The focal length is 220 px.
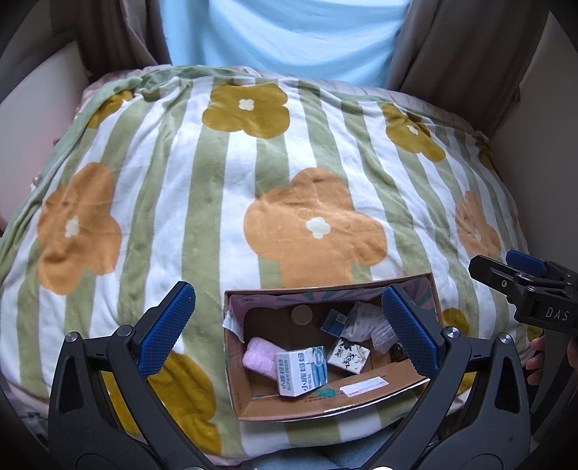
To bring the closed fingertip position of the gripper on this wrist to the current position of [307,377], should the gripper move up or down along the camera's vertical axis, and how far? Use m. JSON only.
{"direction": "down", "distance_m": 0.179}

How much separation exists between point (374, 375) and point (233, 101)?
0.72 m

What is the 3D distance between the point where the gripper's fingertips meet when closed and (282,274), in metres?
0.24

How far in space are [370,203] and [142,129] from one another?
55.2cm

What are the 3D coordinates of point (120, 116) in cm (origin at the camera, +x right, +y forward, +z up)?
(-41.0, 37.8, 25.7)

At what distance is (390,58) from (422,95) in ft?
0.79

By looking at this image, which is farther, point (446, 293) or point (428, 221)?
point (428, 221)

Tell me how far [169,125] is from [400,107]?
2.587 feet

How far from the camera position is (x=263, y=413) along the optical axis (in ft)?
0.65

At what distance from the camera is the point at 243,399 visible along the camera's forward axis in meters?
0.22

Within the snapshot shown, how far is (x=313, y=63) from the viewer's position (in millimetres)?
845

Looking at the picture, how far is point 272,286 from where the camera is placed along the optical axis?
0.35 meters

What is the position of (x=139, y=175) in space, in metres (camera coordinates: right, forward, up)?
(-0.319, 0.391, 0.101)

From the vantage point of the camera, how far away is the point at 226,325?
0.773ft

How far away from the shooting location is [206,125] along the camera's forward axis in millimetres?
495

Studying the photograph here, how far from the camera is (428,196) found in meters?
0.50

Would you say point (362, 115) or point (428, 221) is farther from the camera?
point (362, 115)

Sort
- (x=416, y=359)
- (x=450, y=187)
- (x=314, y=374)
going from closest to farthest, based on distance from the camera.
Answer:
(x=416, y=359) < (x=314, y=374) < (x=450, y=187)

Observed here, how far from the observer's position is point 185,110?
53.0cm

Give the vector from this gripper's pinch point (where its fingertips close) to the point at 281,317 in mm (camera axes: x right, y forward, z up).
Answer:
(-12, 203, -118)

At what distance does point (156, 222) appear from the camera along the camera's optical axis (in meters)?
0.37

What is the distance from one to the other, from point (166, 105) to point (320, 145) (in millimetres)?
452

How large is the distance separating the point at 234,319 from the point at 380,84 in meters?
1.21

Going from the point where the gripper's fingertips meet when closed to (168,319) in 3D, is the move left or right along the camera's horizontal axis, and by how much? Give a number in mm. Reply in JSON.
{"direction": "left", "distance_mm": 54}

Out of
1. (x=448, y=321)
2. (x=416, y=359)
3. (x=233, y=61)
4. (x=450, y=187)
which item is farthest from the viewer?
(x=233, y=61)

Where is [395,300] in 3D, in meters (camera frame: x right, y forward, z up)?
(0.052, 0.095, -0.038)

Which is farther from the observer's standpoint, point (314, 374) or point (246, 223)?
point (246, 223)
